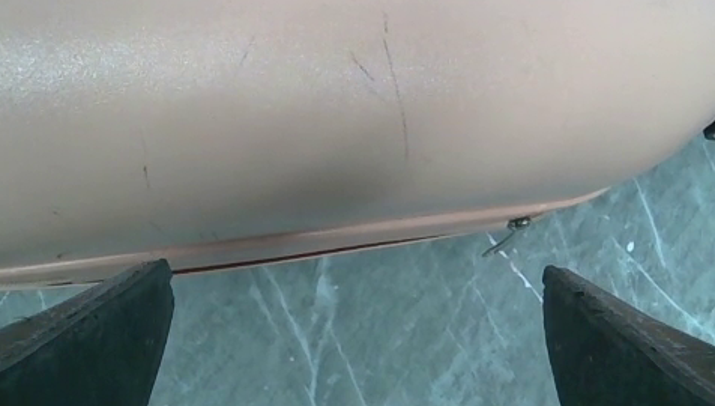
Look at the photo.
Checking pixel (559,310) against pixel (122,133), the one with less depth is pixel (559,310).
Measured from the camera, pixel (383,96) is 21 cm away.
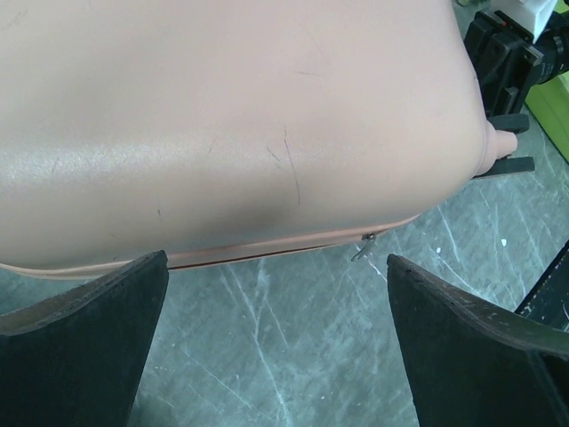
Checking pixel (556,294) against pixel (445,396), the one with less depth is pixel (445,396).
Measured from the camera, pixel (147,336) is 13 cm away.
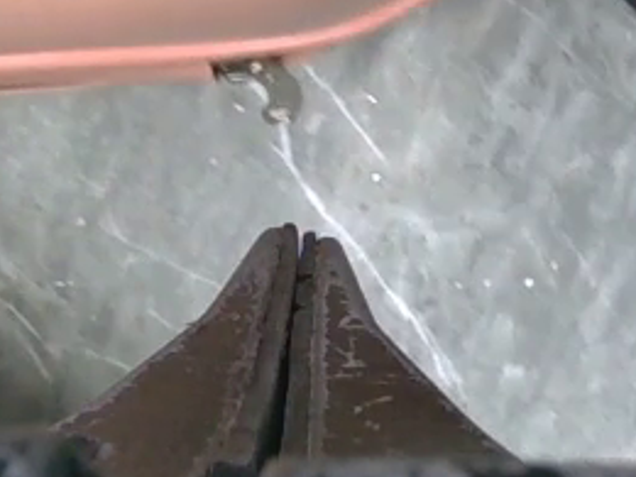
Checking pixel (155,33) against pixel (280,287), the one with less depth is pixel (280,287).
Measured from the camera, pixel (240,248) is 41 cm away.
